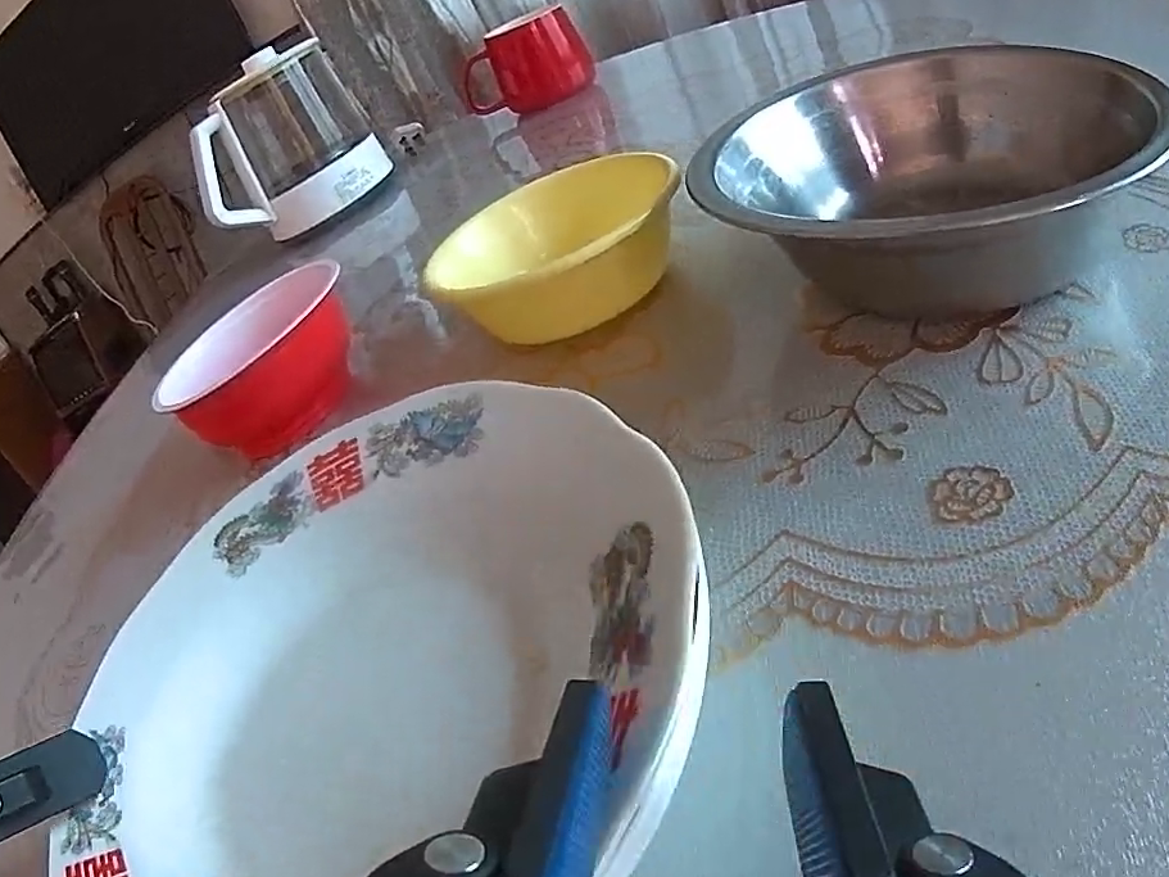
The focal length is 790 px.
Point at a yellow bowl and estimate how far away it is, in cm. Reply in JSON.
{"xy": [580, 260], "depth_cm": 26.9}
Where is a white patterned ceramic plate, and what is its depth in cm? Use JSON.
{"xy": [374, 631], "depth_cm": 20.9}
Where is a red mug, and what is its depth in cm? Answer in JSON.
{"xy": [537, 57], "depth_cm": 61.6}
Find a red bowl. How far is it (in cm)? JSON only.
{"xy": [252, 388], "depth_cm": 29.9}
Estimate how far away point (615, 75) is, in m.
0.664
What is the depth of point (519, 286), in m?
0.273
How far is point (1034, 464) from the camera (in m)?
0.190
